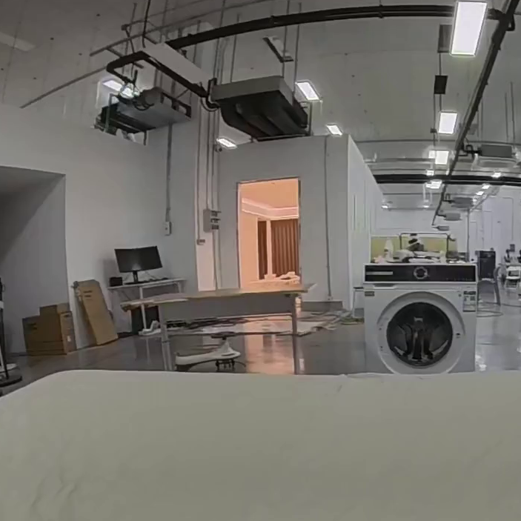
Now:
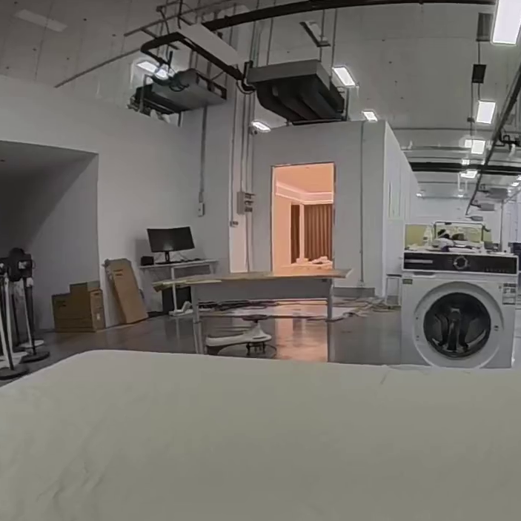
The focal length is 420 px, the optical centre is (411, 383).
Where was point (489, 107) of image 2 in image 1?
[451, 117]
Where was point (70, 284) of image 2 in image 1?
[40, 306]
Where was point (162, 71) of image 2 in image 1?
[127, 90]
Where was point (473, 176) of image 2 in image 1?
[438, 186]
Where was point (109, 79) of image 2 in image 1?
[75, 99]
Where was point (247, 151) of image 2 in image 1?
[212, 169]
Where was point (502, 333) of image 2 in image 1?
[464, 340]
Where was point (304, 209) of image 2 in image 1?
[271, 225]
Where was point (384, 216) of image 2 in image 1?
[349, 229]
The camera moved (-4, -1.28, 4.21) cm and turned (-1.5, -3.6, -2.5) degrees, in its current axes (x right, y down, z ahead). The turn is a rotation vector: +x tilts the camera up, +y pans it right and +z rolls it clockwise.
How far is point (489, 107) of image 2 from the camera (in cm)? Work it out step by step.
Match in image 1: (451, 117)
Lens distortion: too large to triangulate
Estimated depth ≈ 625.7 cm
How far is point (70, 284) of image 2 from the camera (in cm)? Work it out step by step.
Match in image 1: (40, 306)
Lens distortion: too large to triangulate
Estimated depth ≈ 421.9 cm
